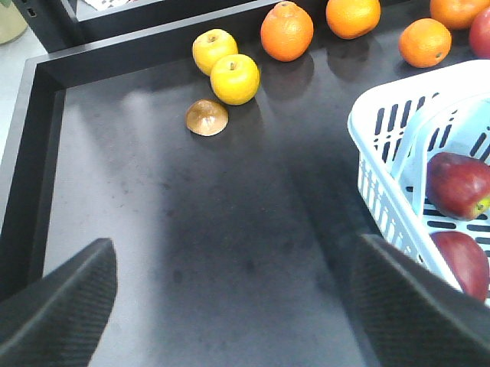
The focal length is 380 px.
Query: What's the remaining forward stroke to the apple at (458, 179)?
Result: About 29.1 centimetres.
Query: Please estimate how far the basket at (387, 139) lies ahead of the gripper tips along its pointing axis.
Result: Still 34.8 centimetres.
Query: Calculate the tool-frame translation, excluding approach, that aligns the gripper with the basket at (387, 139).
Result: It's 19.2 centimetres right and 7.0 centimetres down in the gripper's frame.
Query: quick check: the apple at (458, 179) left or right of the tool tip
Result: Looks like right.
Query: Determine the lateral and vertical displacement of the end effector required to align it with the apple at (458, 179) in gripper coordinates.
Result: To center the apple at (458, 179) on the tool axis, the gripper moves 25.4 centimetres right and 9.9 centimetres down.
